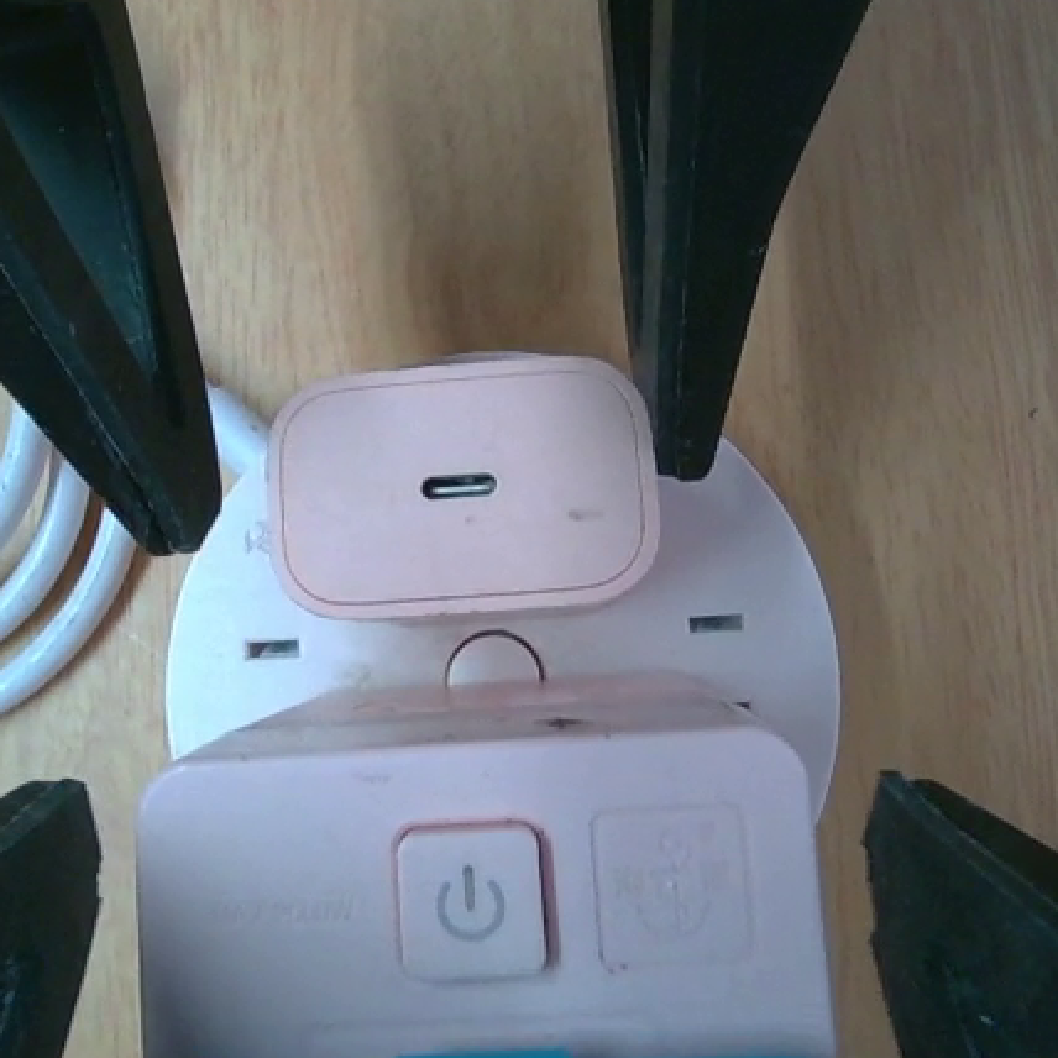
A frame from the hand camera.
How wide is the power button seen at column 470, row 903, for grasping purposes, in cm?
Best guess: 1.2 centimetres.
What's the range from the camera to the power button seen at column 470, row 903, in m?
It's 0.081 metres away.
